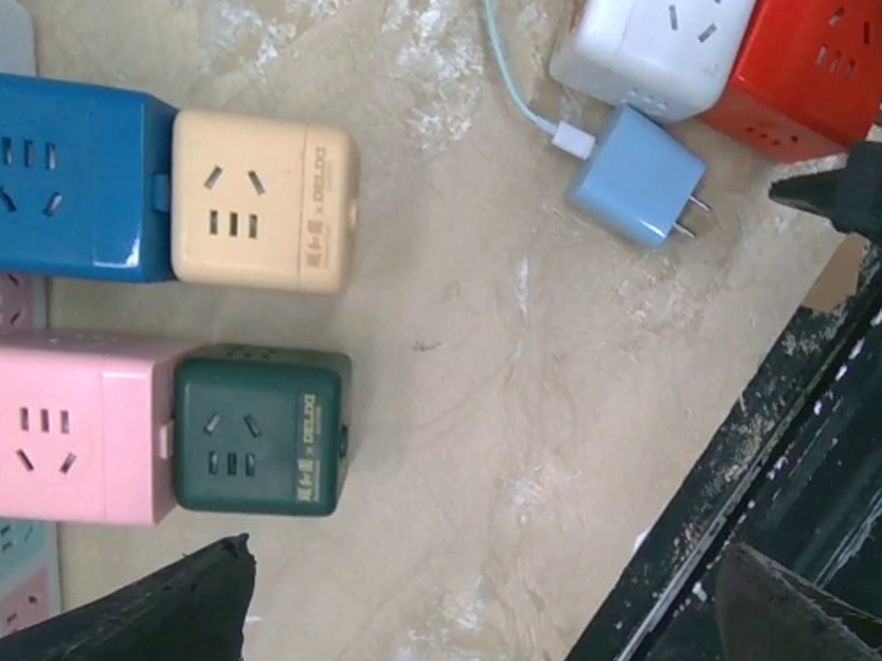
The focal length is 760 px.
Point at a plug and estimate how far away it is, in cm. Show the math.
Position in the image: (267, 172)
Edges: (174, 194), (355, 209)
Apparent size = sqrt((355 - 174)^2 + (209 - 194)^2) = 182 px
Physical size ≈ 5.8 cm
Distance from the camera = focal length * physical size / apparent size = 760 * 5.8 / 182 = 24.2 cm
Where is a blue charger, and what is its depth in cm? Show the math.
Position in the image: (59, 145)
Edges: (49, 273), (65, 81)
Apparent size = sqrt((65 - 49)^2 + (273 - 81)^2) = 193 px
Physical size ≈ 5.8 cm
Distance from the camera = focal length * physical size / apparent size = 760 * 5.8 / 193 = 22.8 cm
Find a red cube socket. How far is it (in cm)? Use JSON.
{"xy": [824, 45], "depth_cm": 27.2}
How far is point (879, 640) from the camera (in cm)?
9.6
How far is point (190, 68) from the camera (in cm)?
28.9
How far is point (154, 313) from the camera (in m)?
0.307
